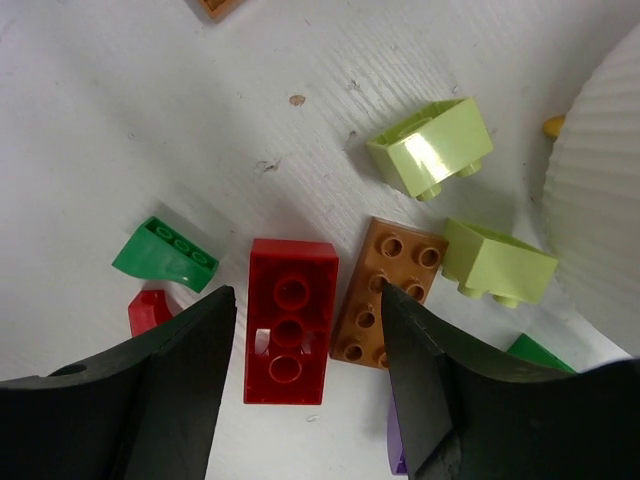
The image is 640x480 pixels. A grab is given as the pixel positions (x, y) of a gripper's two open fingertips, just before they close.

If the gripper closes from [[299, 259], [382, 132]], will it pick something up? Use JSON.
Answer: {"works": false, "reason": "finger_hits_object"}

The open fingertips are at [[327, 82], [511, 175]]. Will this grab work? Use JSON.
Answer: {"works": false, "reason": "blocked"}

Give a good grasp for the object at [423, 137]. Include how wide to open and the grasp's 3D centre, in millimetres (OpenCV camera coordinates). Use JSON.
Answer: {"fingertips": [[390, 93], [444, 200]], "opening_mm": 46, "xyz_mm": [37, -35, 149]}

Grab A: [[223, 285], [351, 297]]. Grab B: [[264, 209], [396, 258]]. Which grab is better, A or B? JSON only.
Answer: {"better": "A", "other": "slips"}

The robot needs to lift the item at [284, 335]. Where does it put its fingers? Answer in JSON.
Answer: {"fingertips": [[221, 310], [352, 315]]}

